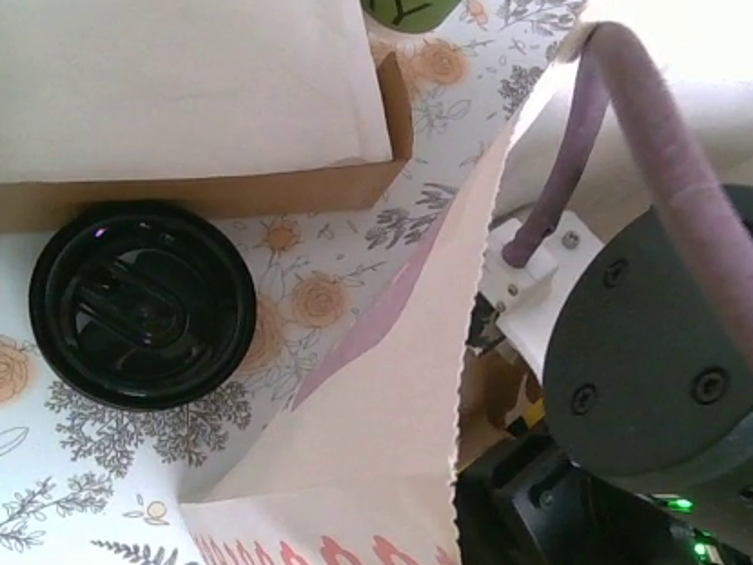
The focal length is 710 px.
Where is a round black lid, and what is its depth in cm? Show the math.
Pixel: (140, 304)
Edges: (142, 202), (142, 409)
Size in the image = 409 - 202 = 207 px
Actual size ~ 8.9 cm
Distance from the camera = focal length * actual size / size in the image = 710 * 8.9 / 207 = 30.5 cm
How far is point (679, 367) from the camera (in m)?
0.113
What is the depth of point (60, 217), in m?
0.305
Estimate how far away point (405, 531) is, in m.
0.106
